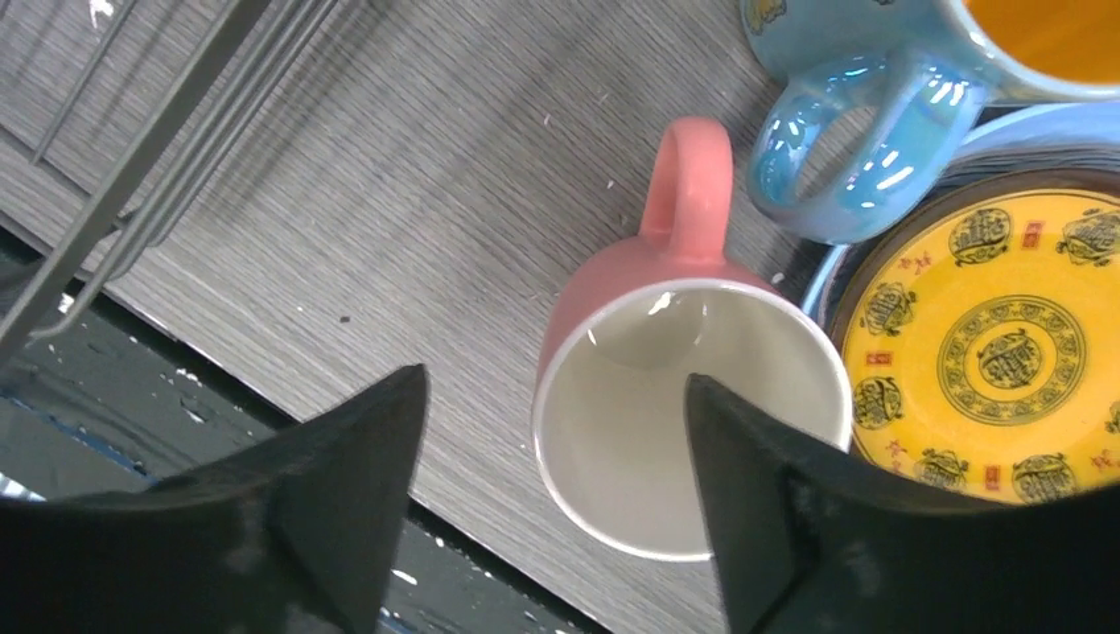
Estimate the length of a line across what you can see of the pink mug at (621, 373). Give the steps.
Physical span ≈ 6.7 cm
Edges: (532, 419), (777, 296)
Span in pixels = √((777 - 532)² + (419 - 296)²) = 274 px
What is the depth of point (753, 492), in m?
0.10
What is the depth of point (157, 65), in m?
0.21
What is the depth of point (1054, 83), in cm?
10.9
